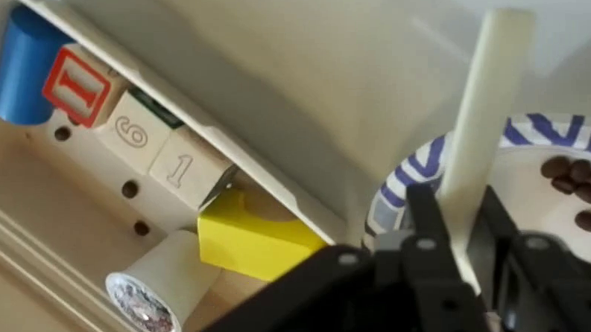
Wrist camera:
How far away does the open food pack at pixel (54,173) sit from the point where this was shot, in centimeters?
35.1 centimeters, roughly.

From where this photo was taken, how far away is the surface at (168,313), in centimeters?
That's 29.0 centimeters.

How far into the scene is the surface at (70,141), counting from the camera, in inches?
Estimated at 13.1 inches.

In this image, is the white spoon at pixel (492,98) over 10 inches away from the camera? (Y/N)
N

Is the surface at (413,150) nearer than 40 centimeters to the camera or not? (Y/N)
Y

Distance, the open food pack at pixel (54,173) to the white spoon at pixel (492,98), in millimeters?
Best guess: 289 millimeters.

